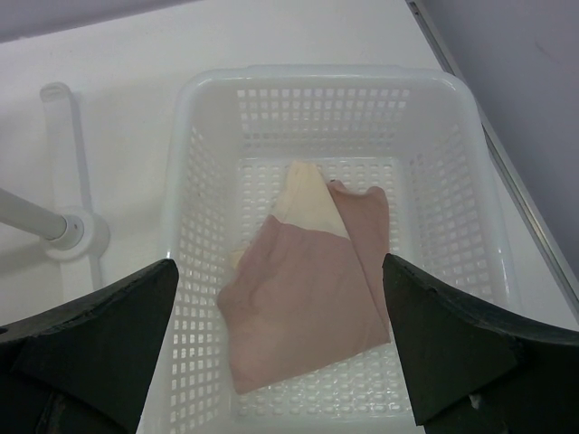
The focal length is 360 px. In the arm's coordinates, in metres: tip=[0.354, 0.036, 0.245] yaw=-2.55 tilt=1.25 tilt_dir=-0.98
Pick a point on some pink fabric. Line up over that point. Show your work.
Pink fabric: pixel (302, 306)
Where the gripper would land: (286, 319)
Error right in the picture ≈ 0.015 m
Error up in the picture ≈ 0.012 m
Picture right, in the arm's axes = (cos(yaw), sin(yaw)) = (cos(-2.55), sin(-2.55)) = (-0.830, -0.558)
Picture up, in the arm's axes = (-sin(yaw), cos(yaw)) = (0.558, -0.830)
Move = error right · picture right + error up · picture up = 0.015 · (-0.830, -0.558) + 0.012 · (0.558, -0.830) = (-0.006, -0.018) m
New position = tip + move = (0.354, 0.036) + (-0.006, -0.018) = (0.348, 0.018) m
Length of the move = √((-0.006)² + (-0.018)²) = 0.019 m
Already lined up (within 0.02 m)? 0.019 < 0.02, so yes
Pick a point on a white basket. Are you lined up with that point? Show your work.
White basket: pixel (399, 130)
Where the gripper would land: (286, 319)
Error right in the picture ≈ 0.119 m
Error up in the picture ≈ 0.186 m
Picture right, in the arm's axes = (cos(yaw), sin(yaw)) = (cos(-2.55), sin(-2.55)) = (-0.830, -0.558)
Picture up, in the arm's axes = (-sin(yaw), cos(yaw)) = (0.558, -0.830)
Move = error right · picture right + error up · picture up = 0.119 · (-0.830, -0.558) + 0.186 · (0.558, -0.830) = (0.005, -0.221) m
New position = tip + move = (0.354, 0.036) + (0.005, -0.221) = (0.359, -0.185) m
Length of the move = √(0.005² + (-0.221)²) = 0.221 m
Lined up (within 0.02 m)? 0.221 ≥ 0.02, so no
